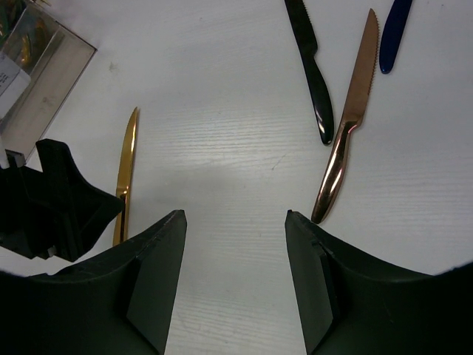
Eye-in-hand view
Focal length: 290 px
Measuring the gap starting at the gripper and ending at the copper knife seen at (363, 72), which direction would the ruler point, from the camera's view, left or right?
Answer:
right
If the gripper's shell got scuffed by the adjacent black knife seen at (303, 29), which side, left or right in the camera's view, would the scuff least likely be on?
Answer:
left
